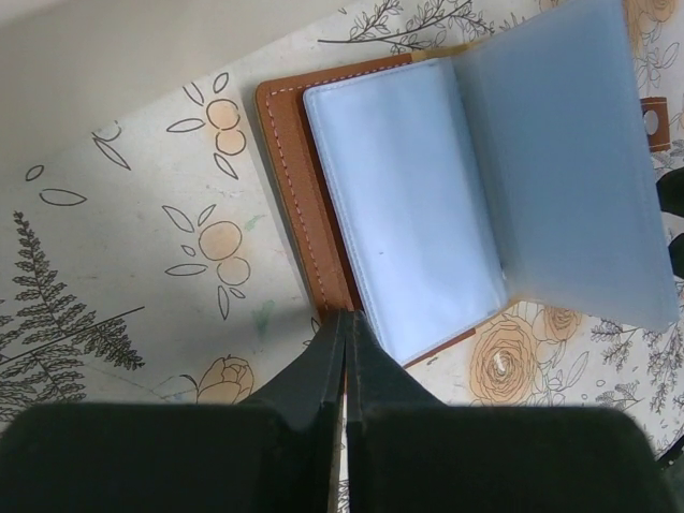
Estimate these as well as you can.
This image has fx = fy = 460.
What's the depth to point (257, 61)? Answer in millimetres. 139 mm
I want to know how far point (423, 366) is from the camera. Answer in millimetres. 172 mm
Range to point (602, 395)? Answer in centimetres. 22.3 cm
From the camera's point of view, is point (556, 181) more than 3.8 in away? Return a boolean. True
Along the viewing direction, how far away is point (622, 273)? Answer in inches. 5.2 in
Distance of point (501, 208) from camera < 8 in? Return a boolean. True
